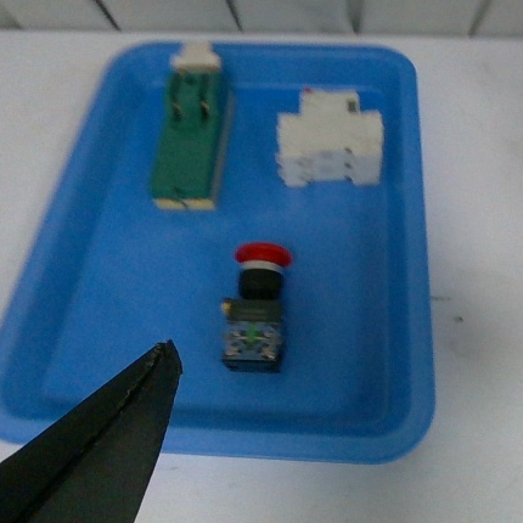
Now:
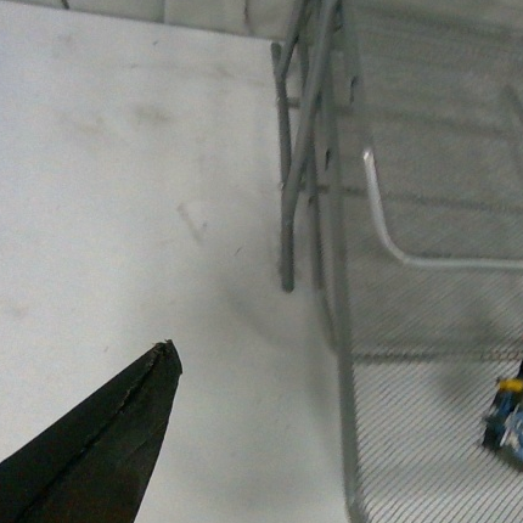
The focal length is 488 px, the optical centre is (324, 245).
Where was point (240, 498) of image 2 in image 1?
out of view
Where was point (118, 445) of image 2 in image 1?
on the gripper
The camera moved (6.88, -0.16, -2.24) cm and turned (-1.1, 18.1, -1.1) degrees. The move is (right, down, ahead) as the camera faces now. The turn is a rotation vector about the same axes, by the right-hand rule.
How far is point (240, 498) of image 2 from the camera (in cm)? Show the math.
In image 1: out of view, so can't triangulate
Estimated depth ≈ 30.7 cm
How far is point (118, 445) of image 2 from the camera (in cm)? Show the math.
In image 1: it moves with the camera, so can't triangulate
Estimated depth ≈ 7.7 cm
